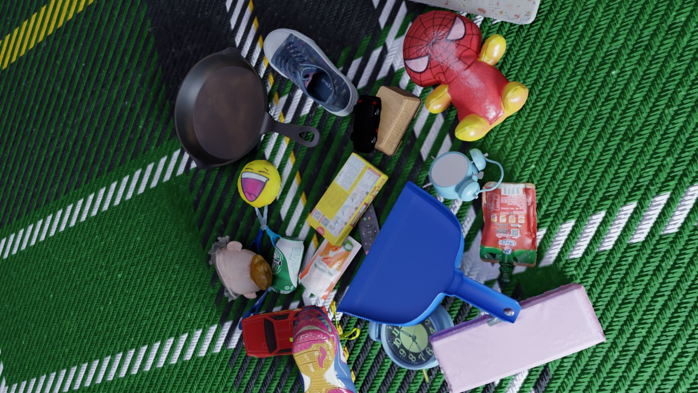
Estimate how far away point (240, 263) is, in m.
0.902
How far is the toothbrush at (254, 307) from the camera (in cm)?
97.7
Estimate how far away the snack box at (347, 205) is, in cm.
87.7
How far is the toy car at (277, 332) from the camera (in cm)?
92.4
